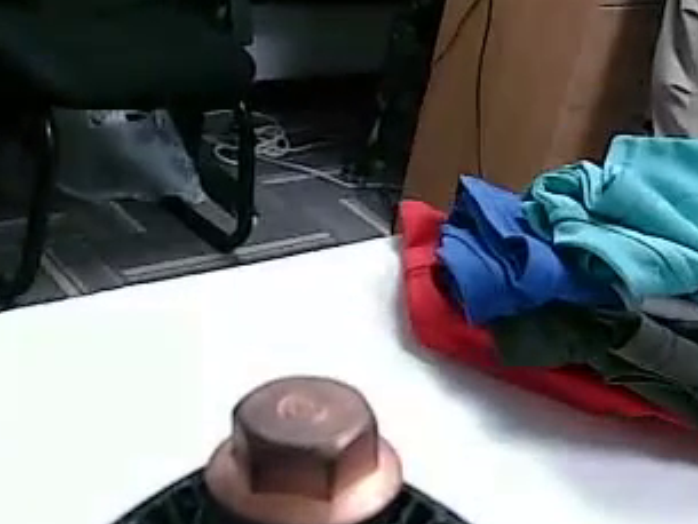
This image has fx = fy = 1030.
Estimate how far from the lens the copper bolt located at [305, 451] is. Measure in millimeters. 116 mm
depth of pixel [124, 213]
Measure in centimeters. 211.8 cm
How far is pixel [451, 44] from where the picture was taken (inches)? 82.2 in
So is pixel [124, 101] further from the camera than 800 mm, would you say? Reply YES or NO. YES
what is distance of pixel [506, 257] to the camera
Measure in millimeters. 466 mm
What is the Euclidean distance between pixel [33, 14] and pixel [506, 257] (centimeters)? 155.3 cm
